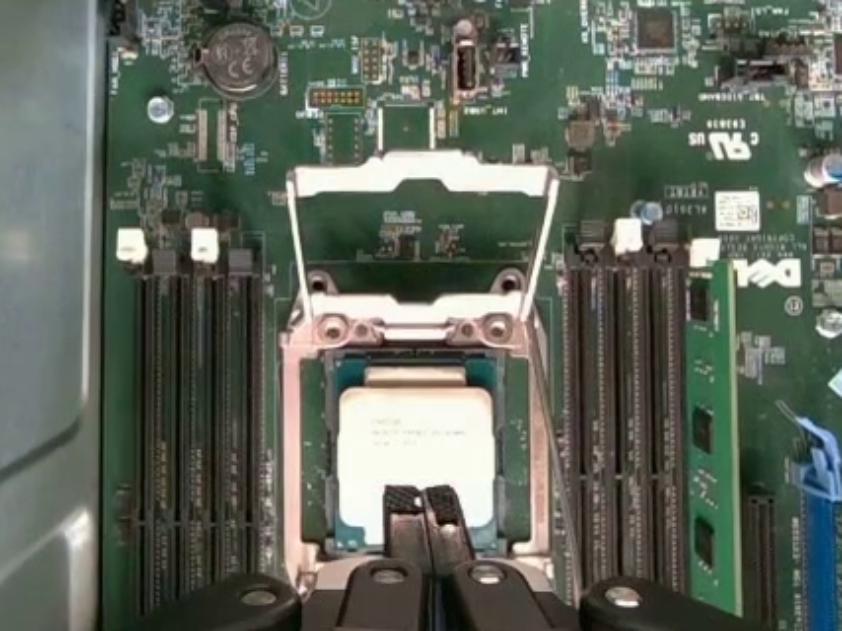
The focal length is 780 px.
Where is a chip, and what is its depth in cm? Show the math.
Position in the image: (415, 440)
Edge pixels: (336, 465), (493, 465)
Size in pixels = 493 - 336 = 157 px
Physical size ≈ 4.4 cm
Distance from the camera = focal length · physical size / size in pixels = 780 · 4.4 / 157 = 21.9 cm
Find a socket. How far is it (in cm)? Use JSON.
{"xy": [318, 456], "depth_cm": 22.5}
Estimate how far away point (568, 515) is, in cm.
22.1
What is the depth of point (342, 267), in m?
0.229
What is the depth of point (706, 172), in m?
0.228
